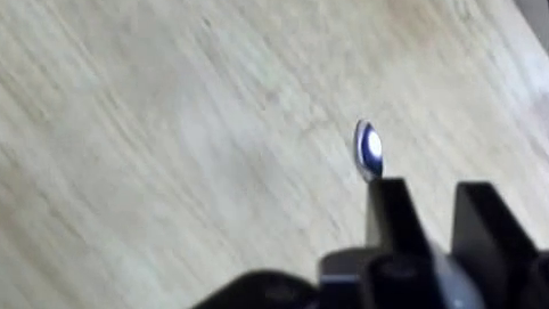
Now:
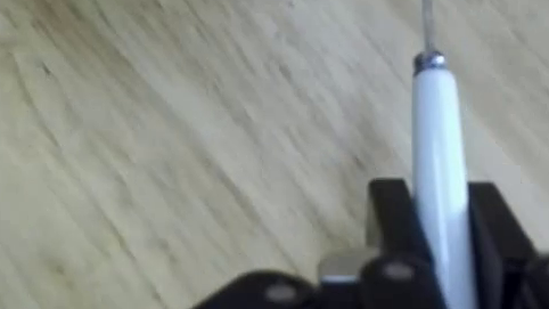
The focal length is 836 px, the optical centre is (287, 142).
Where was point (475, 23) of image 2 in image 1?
[85, 268]
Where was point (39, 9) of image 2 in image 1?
out of view
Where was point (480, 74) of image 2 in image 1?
[89, 300]
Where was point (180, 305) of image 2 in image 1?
out of view
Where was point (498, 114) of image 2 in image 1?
out of view
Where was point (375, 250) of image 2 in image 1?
on the gripper
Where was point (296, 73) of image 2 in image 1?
out of view
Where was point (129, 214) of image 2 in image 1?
out of view
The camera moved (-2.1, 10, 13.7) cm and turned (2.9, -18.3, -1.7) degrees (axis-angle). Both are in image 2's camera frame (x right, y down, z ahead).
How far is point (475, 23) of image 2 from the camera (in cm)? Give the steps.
Same point in image 1: (85, 268)
Lens distortion: small
With the camera's turn undone = (85, 268) rotated by (-2.9, 18.3, 1.7) degrees = (351, 306)
Shift in y = 306 - 23 = 283 px
Pixels from centre = 306 - 142 = 164 px
Depth = (focal length × move down - pixels from centre × move ahead) / shift = (836 × 10 - 164 × 13.7) / 283 = (8360 - 2246.8) / 283 = 6113.2 / 283 = 21.6 cm
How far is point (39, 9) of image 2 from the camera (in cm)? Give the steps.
Same point in image 1: out of view, so can't triangulate
Estimated depth ≈ 21.4 cm
